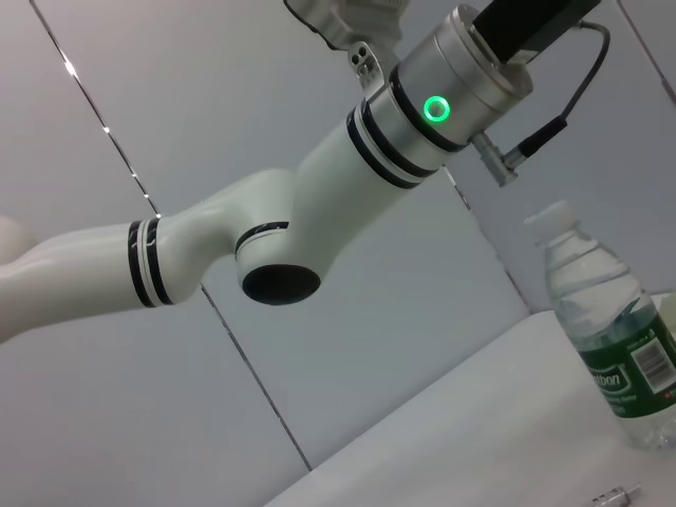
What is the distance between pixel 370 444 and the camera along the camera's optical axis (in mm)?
803

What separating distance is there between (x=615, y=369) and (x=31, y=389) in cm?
66.7

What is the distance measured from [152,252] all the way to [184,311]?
1.392 feet

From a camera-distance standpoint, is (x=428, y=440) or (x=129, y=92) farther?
(x=129, y=92)

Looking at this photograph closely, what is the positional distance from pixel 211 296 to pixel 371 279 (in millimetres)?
224

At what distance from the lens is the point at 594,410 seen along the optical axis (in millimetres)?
546

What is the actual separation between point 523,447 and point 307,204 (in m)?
0.308

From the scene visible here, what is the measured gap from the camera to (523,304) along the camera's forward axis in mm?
964

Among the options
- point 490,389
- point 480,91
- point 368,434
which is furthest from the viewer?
point 368,434

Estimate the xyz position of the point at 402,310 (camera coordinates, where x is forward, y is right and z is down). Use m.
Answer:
(0.918, 0.083, 0.079)

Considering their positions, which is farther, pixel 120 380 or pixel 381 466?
pixel 120 380

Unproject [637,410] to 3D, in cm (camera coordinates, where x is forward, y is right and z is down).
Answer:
(42.5, 19.2, 10.2)

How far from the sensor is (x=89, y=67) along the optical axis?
33.64 inches

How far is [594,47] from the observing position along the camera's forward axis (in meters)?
0.636

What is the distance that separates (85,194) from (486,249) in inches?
22.41

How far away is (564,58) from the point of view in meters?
0.674

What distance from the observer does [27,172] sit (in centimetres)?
81.6

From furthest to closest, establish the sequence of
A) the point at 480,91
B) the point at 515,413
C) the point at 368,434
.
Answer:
the point at 368,434 → the point at 515,413 → the point at 480,91

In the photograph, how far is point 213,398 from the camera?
2.738ft

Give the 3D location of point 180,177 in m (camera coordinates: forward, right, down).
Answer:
(0.866, -0.223, -0.105)

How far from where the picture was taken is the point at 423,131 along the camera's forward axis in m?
0.353

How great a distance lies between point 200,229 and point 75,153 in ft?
1.593

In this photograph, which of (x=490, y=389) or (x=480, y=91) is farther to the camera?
(x=490, y=389)
